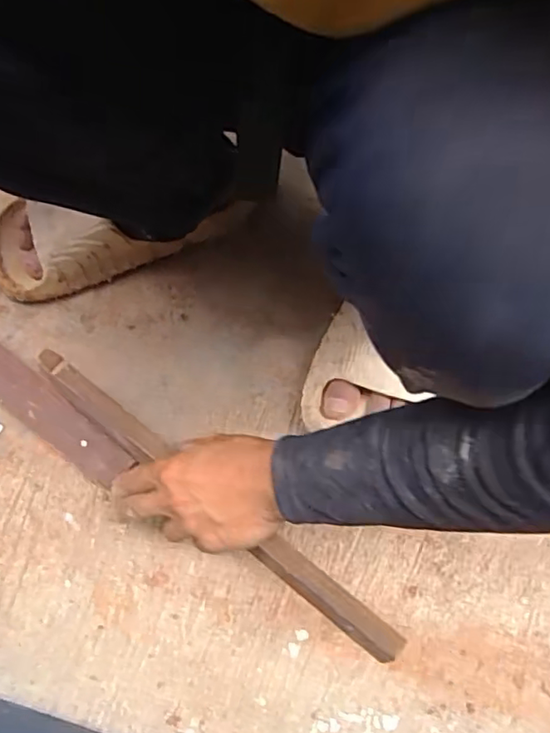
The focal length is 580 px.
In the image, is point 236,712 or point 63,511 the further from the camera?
point 63,511

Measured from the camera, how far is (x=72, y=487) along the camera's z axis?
0.553 meters

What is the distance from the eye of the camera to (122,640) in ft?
1.651

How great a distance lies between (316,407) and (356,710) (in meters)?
0.284

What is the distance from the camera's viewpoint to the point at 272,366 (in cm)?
61.6

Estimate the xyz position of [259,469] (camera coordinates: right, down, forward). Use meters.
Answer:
(-0.013, 0.078, 0.419)

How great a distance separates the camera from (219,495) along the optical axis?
41.9 centimetres

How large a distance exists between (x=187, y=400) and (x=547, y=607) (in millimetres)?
403

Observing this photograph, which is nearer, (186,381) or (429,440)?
(429,440)

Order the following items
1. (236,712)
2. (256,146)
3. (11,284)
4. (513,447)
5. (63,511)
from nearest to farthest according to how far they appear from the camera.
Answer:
(513,447)
(256,146)
(236,712)
(63,511)
(11,284)

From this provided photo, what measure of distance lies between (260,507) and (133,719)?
0.256 metres

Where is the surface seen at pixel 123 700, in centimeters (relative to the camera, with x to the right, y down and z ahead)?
(-13.9, 30.8, 48.2)

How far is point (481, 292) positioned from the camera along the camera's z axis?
21.5cm

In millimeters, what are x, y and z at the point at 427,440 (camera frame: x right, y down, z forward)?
(81, 44, 328)

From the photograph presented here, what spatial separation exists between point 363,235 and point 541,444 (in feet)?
0.405

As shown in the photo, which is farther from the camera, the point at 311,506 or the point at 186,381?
the point at 186,381

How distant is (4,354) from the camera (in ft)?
1.927

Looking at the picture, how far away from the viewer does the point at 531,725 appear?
1.697 ft

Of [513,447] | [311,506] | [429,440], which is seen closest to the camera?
[513,447]

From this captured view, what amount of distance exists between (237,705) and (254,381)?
0.314 metres

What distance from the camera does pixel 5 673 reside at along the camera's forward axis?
1.560 ft

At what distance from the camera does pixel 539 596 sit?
567 millimetres

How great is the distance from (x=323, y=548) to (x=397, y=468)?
0.248 m
